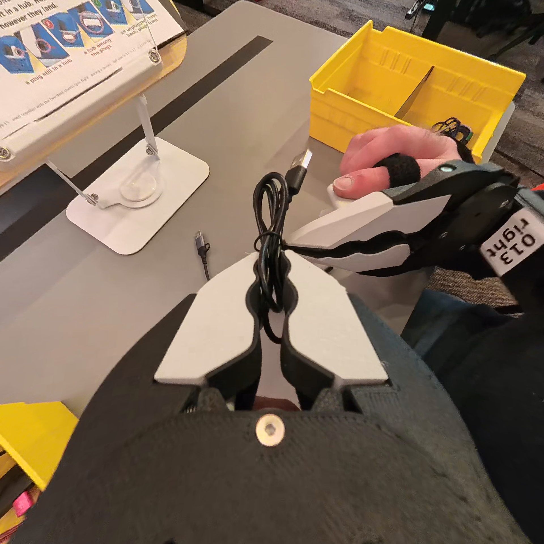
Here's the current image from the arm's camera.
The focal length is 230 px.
Operator: How far does the camera sit from the grey table near (132, 294)?
Robot: The grey table near (132, 294) sits about 0.350 metres away.
Operator: camera to the point at (533, 474) longer than camera to the point at (204, 255)?
Robot: No.
Operator: Depth of the white stand near (138, 200) from the viewer?
Robot: The white stand near (138, 200) sits about 0.398 metres away.
